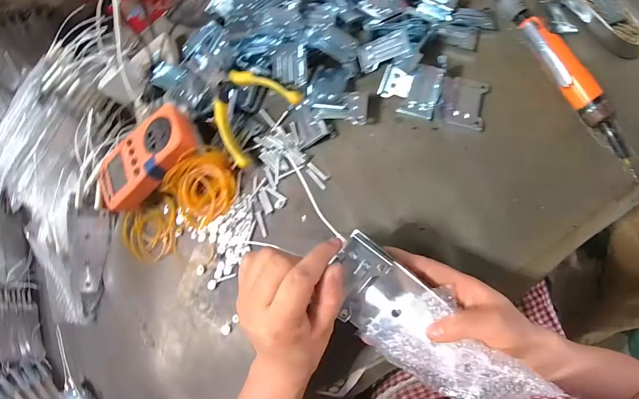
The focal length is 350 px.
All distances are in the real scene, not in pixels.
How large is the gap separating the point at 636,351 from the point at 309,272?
1.309 metres

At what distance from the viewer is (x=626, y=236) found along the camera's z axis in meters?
0.783

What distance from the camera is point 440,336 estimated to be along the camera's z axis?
8.99 inches

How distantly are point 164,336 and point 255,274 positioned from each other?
211 mm

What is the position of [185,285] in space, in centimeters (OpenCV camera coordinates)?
(-15.7, 9.4, 37.4)

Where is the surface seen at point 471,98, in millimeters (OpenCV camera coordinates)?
(154, -108, 329)

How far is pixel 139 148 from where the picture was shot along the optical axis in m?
0.350

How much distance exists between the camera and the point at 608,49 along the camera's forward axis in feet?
0.962

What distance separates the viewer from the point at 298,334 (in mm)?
223

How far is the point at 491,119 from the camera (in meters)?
0.323

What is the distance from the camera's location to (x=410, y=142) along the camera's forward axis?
0.342 meters

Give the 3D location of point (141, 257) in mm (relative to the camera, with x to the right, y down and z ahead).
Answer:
(-216, 65, 380)

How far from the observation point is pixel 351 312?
0.257 metres

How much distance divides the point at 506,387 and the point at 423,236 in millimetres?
161

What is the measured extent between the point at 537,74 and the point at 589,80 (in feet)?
0.203

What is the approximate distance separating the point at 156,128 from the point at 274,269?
8.82 inches

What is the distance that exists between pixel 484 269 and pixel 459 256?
29 millimetres

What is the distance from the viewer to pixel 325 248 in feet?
0.773
